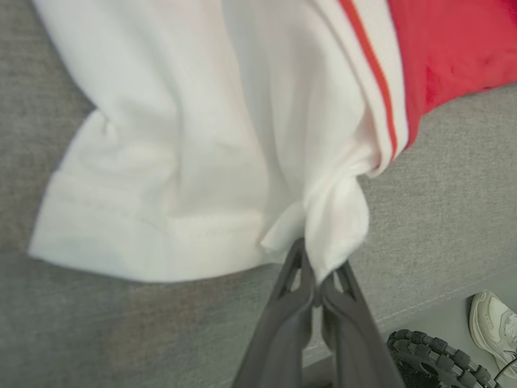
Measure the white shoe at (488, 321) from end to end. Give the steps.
Physical size ~ 12.9 cm
Edge pixels: (472, 304), (516, 349)
Size in the image = sqrt((516 - 472)**2 + (349 - 304)**2) = 63 px
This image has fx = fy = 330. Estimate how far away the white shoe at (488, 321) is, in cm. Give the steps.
Distance = focal length * physical size / size in the image = 330 * 12.9 / 63 = 67.6 cm
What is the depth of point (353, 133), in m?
0.09
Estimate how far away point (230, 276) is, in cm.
10.6
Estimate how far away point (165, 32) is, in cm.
7.7
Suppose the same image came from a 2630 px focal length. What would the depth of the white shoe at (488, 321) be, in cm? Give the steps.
Distance = focal length * physical size / size in the image = 2630 * 12.9 / 63 = 538.5 cm
